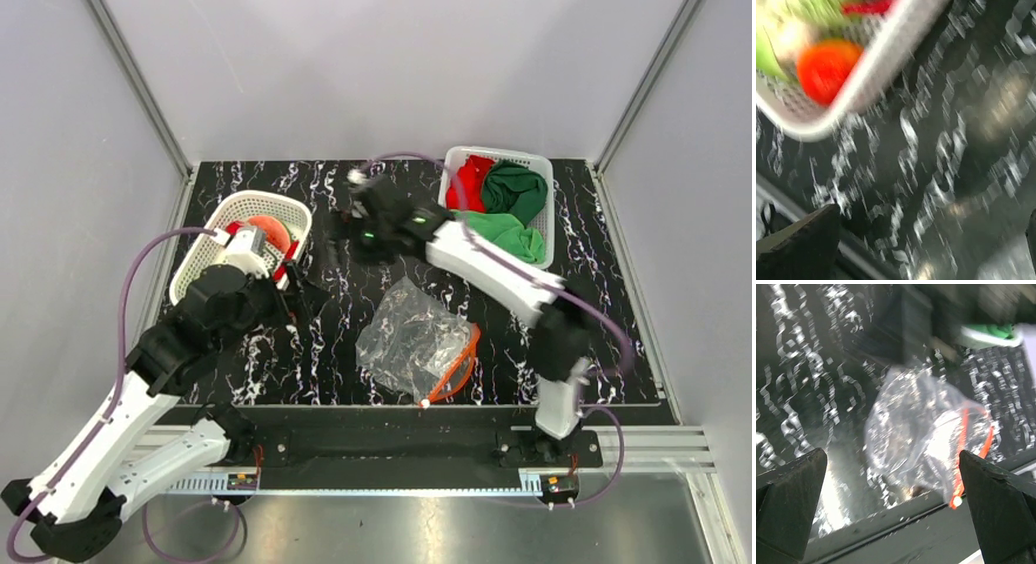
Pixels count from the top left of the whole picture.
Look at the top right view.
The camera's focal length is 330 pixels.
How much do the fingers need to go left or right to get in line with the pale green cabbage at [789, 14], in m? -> 0.140 m to the left
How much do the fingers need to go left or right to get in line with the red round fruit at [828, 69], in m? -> 0.100 m to the left
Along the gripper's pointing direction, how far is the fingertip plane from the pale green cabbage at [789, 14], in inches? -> about 9.6 in
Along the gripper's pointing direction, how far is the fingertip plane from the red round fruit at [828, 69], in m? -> about 0.198 m
